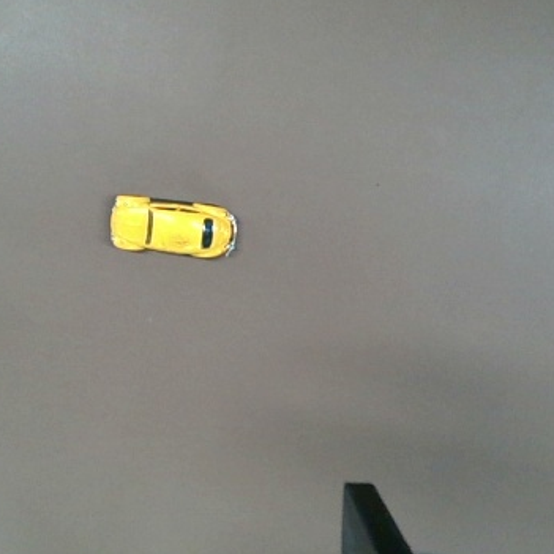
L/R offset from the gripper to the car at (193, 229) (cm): right 0.1
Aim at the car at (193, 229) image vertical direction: up
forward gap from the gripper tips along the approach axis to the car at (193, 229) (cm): 36.0
